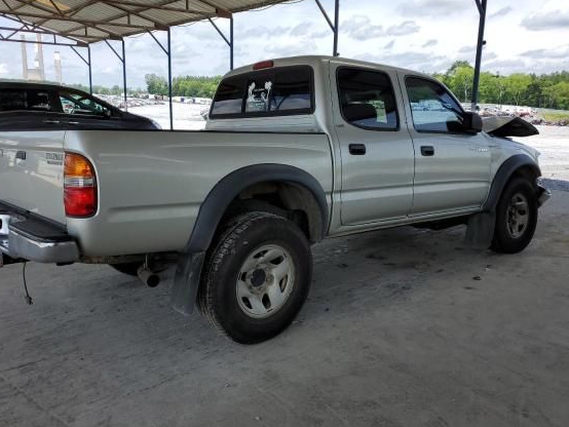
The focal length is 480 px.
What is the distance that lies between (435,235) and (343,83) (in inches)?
114

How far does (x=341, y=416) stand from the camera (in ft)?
7.63

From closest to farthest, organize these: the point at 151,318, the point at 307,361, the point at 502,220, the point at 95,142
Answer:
the point at 95,142 → the point at 307,361 → the point at 151,318 → the point at 502,220

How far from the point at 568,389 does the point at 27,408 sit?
2.76 m

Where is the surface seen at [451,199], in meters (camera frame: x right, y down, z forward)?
(1.49, -0.12, 4.31)

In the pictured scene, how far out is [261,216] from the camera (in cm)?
299

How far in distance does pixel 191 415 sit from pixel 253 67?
2.81m

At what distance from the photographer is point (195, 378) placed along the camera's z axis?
8.67 feet

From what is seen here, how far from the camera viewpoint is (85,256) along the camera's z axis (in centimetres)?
246

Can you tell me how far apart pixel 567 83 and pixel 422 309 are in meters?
72.6

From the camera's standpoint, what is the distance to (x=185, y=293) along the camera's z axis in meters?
2.76

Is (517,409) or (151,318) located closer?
(517,409)

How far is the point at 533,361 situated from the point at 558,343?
0.37 metres

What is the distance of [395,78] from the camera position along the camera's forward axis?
395cm

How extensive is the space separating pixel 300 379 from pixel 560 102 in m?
69.3

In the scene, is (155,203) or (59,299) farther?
(59,299)

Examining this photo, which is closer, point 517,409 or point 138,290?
point 517,409

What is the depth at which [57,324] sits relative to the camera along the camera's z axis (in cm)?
325

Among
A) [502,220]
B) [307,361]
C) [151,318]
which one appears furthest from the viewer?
[502,220]

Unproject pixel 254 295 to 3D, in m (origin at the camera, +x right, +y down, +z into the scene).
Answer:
(-0.19, 0.51, 3.02)

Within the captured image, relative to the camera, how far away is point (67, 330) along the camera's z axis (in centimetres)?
318

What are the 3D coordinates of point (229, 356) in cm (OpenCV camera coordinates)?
(-33, 85, 288)

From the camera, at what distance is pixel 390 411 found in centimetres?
237
